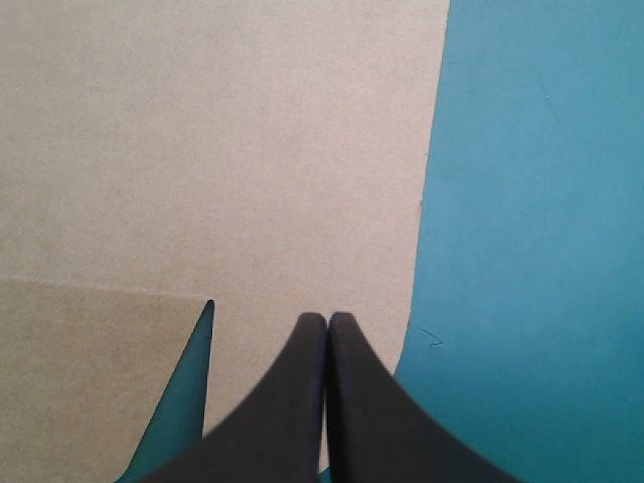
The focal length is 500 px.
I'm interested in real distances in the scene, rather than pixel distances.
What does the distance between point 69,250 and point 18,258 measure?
0.022 meters

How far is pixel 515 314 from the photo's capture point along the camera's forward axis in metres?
0.270

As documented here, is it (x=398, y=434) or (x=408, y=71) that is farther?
(x=408, y=71)

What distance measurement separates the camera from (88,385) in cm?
22.9

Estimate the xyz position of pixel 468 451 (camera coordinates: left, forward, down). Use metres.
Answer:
(-0.020, 0.068, 0.031)

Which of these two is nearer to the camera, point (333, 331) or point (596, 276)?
point (333, 331)

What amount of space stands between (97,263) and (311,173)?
0.366 ft

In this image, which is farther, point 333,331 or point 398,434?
point 333,331

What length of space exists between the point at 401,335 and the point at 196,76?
167mm

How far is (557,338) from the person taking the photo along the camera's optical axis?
0.274m

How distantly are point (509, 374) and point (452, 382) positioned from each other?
1.28 inches

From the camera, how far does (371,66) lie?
25.8cm

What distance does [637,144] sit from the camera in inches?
11.03

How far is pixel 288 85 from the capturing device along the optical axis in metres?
0.252

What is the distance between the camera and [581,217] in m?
0.275

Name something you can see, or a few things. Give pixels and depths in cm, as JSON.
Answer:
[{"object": "board", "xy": [200, 151], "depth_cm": 24.5}, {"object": "cover", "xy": [542, 200], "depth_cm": 27.2}]

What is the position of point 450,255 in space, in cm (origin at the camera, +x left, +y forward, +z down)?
(-6.9, 26.4, 2.0)

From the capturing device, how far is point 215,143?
0.809ft
